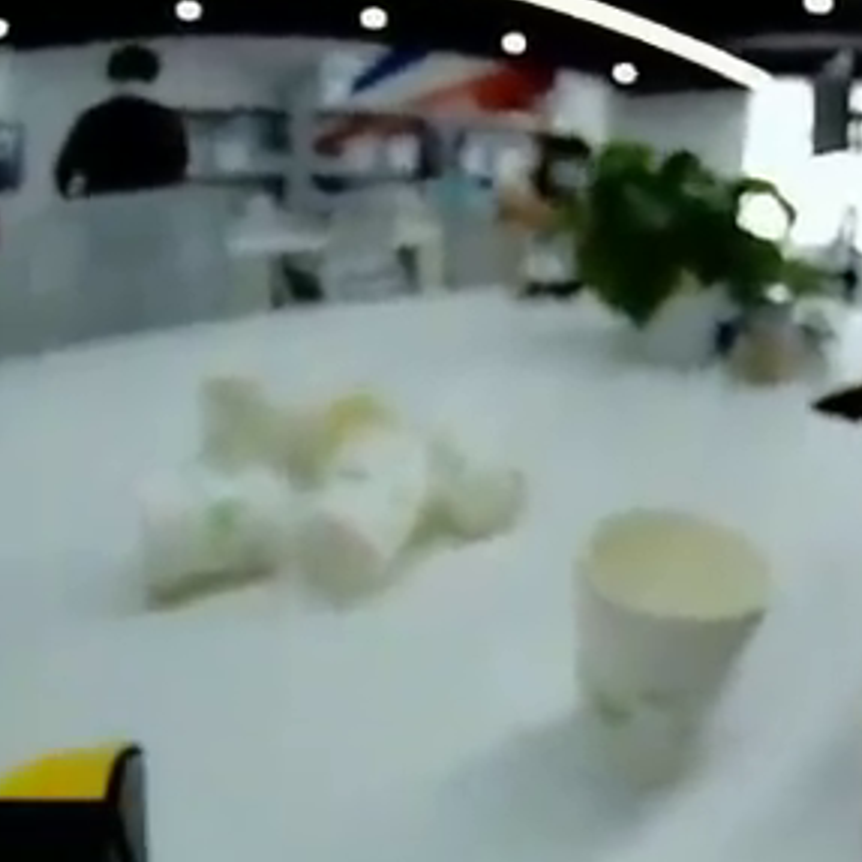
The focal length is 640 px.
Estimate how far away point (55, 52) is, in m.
3.152
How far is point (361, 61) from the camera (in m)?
4.659
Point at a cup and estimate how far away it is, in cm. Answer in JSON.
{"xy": [644, 551], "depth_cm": 23.7}
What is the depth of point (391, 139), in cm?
509.4
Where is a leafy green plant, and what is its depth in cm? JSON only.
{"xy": [656, 220], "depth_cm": 71.9}
